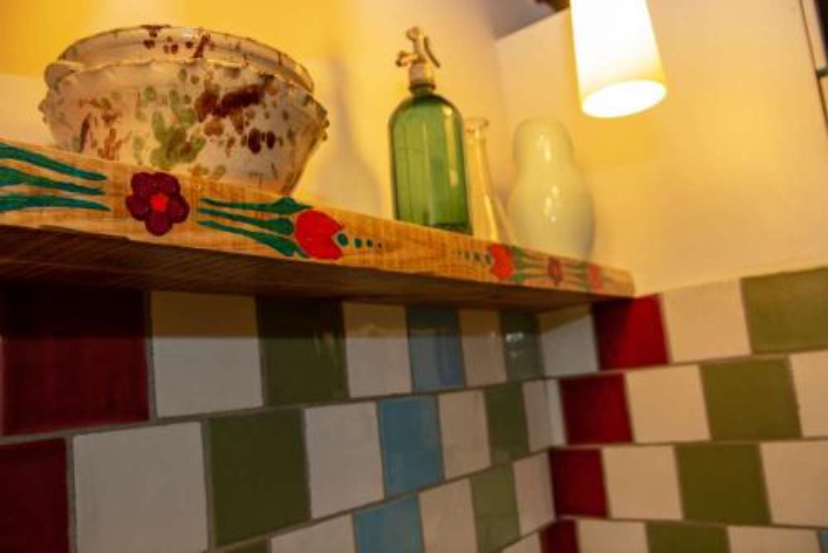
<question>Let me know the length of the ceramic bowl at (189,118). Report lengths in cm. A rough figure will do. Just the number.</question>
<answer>27</answer>
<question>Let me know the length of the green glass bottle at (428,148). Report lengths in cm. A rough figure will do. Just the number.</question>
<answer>26</answer>
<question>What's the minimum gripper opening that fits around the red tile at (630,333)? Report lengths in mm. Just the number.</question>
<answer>150</answer>
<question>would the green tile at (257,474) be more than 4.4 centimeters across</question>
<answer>Yep.</answer>
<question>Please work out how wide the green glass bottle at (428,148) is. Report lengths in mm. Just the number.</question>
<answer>94</answer>
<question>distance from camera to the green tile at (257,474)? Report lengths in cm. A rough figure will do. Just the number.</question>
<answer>121</answer>
